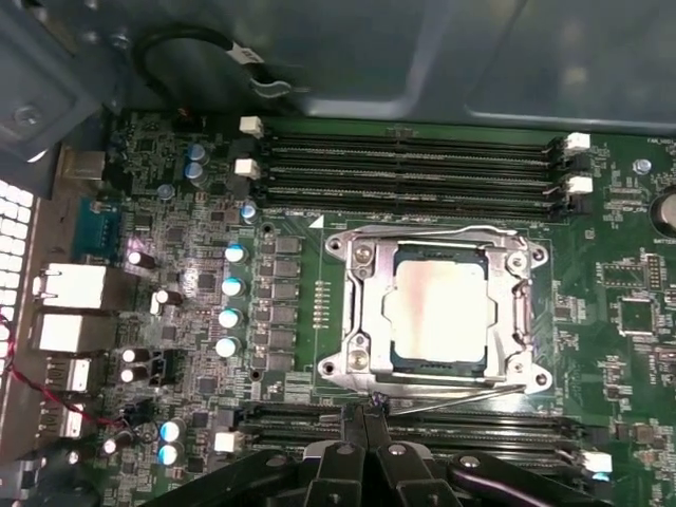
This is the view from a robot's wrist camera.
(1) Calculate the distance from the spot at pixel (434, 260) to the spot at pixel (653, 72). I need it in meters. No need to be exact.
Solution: 0.11
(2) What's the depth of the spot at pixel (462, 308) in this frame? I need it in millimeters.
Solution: 185
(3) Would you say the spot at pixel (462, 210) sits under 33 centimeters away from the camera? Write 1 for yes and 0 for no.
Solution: 1
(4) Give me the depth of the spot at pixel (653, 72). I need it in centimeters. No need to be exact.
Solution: 16
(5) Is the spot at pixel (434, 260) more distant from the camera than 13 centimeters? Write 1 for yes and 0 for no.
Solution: 1
